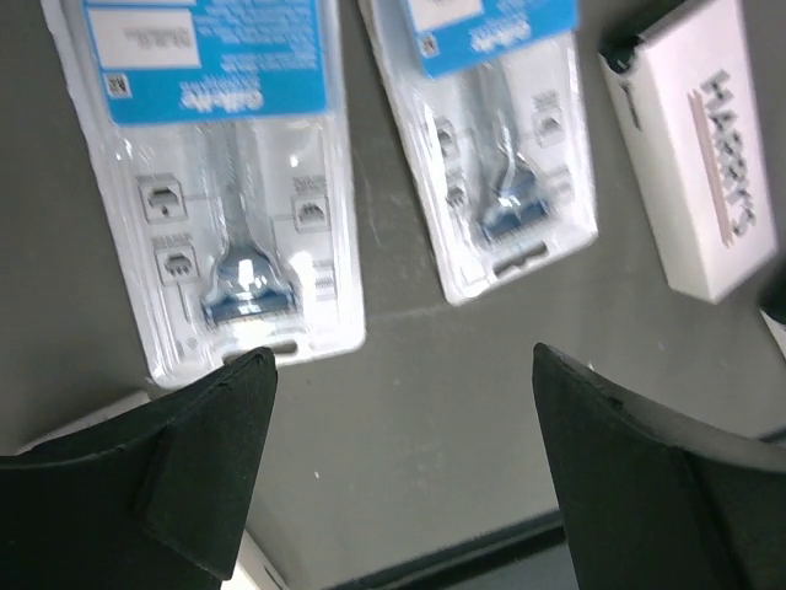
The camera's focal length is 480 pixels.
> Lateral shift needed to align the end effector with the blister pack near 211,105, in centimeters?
Left 7.2 centimetres.
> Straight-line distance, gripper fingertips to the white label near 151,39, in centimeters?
Approximately 14.1 centimetres.
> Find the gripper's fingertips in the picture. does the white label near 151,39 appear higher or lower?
Higher.
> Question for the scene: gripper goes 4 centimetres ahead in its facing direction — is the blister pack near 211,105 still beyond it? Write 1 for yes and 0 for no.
1
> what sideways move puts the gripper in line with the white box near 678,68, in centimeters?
Right 13.3 centimetres.
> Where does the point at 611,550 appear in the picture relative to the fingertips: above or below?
Below.
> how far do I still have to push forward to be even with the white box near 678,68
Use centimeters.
Approximately 15.3 centimetres.
